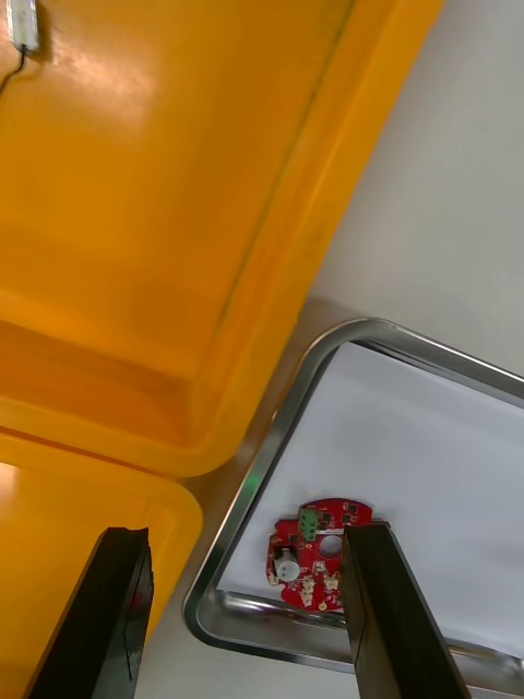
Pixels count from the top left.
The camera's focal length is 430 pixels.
Query: Which is the more distant of the spot at pixel column 15, row 463 and the spot at pixel column 462, row 154?
Result: The spot at pixel column 462, row 154.
Query: Which is the more distant of the spot at pixel column 18, row 123 and the spot at pixel column 313, row 319?
Result: The spot at pixel column 313, row 319.
Query: Which is the more distant of the spot at pixel column 234, row 523 and the spot at pixel column 445, row 36?
Result: The spot at pixel column 234, row 523.
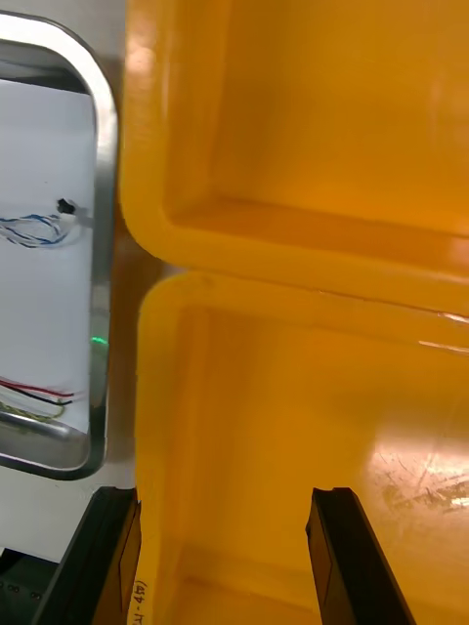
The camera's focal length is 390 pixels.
Query: Which is the more distant of the spot at pixel column 191, row 139 and the spot at pixel column 105, row 292?
Result: The spot at pixel column 105, row 292.
Query: Which is the more distant of the spot at pixel column 319, row 114 and the spot at pixel column 193, row 47?
Result: The spot at pixel column 319, row 114.
Query: Which is the more distant of the spot at pixel column 307, row 22 and the spot at pixel column 187, row 480?
Result: The spot at pixel column 187, row 480.
